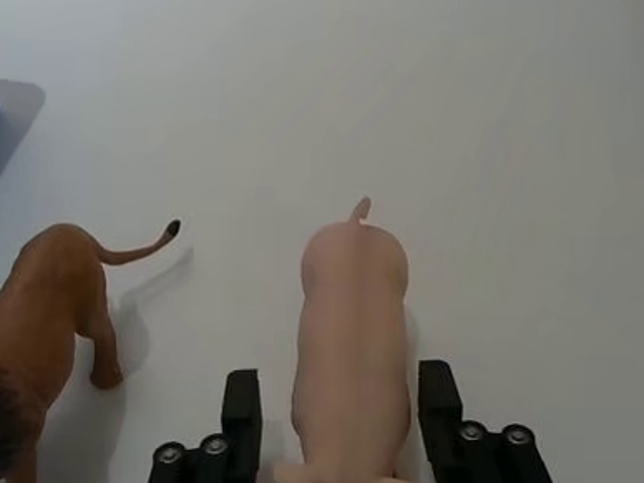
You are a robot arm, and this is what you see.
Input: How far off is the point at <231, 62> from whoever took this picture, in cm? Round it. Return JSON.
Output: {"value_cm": 30}
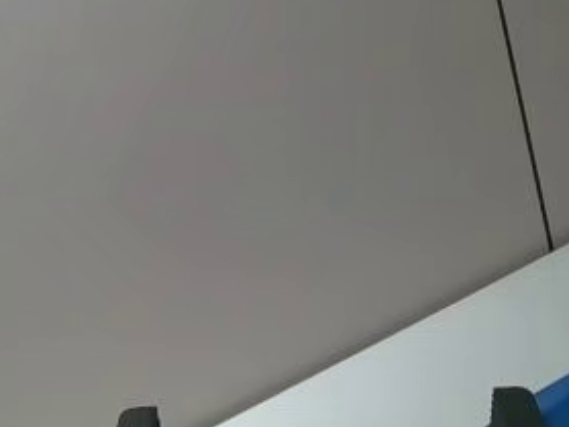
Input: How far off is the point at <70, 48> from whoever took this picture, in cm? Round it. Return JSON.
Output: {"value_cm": 49}
